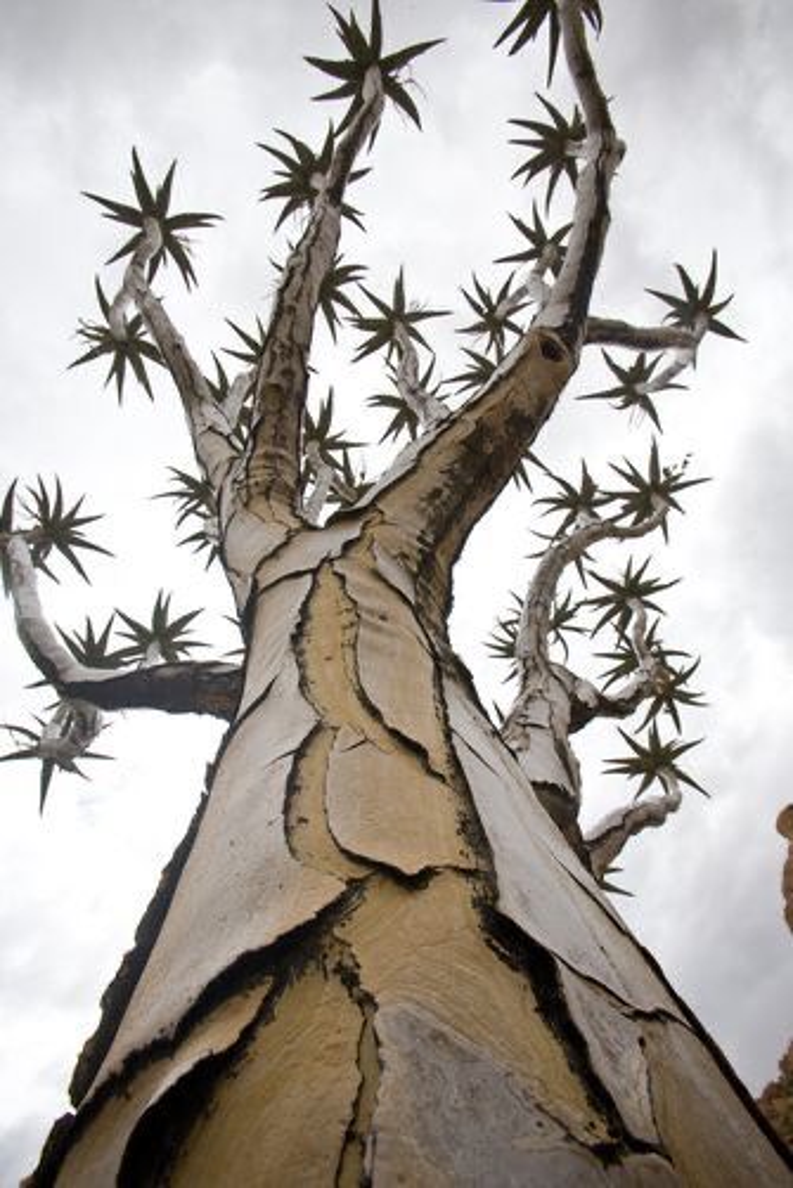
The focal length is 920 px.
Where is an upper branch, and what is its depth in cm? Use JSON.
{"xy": [297, 327], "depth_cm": 293.2}
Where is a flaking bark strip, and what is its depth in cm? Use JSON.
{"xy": [133, 964], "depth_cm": 135.1}
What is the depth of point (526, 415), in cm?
241.2
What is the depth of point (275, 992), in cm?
101.2
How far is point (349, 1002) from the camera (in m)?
0.985
